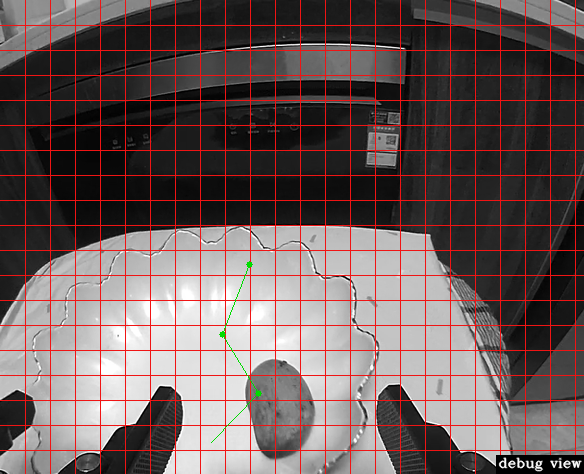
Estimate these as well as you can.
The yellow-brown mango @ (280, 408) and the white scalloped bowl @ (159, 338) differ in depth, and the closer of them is the yellow-brown mango.
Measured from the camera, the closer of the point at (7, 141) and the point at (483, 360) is the point at (483, 360).
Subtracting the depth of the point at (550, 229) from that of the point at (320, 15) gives -5 in.
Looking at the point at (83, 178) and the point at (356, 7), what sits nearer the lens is the point at (356, 7).
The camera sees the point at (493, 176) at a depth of 18 in.
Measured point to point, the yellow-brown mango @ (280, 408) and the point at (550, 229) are 22 in apart.
